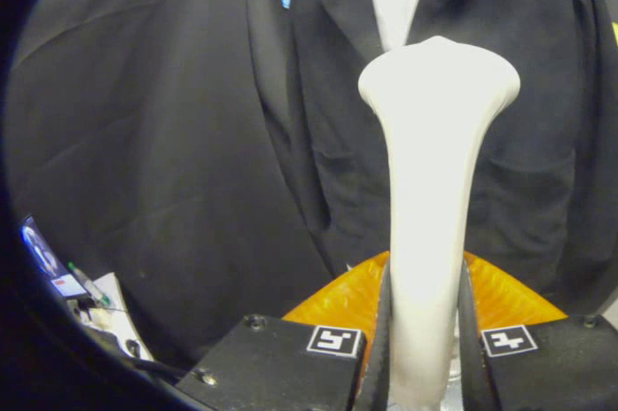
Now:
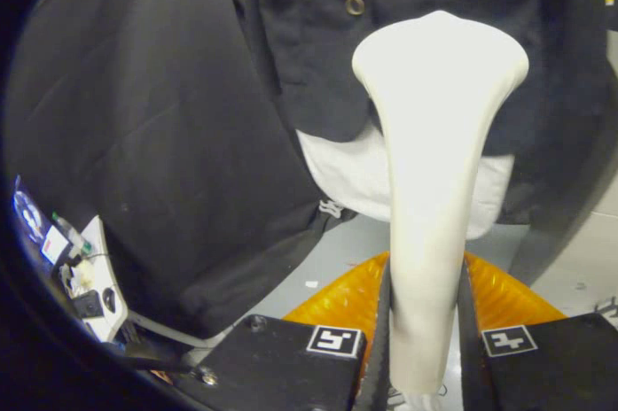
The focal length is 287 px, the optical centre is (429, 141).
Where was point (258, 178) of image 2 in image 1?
[277, 268]
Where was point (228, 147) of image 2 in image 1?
[251, 238]
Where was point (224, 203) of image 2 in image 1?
[244, 286]
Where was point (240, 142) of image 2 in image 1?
[263, 235]
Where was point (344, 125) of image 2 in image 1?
hidden
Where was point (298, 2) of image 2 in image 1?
[354, 162]
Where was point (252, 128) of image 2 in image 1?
[275, 224]
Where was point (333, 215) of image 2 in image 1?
hidden
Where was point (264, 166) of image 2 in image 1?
[284, 258]
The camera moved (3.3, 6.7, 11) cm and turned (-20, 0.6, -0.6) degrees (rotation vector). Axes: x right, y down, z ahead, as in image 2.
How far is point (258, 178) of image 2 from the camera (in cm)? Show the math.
Match in image 1: (277, 268)
Lens distortion: too large to triangulate
Depth by eye: about 95.3 cm
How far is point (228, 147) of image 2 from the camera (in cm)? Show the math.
Match in image 1: (251, 238)
Lens distortion: too large to triangulate
Depth by eye: about 80.7 cm
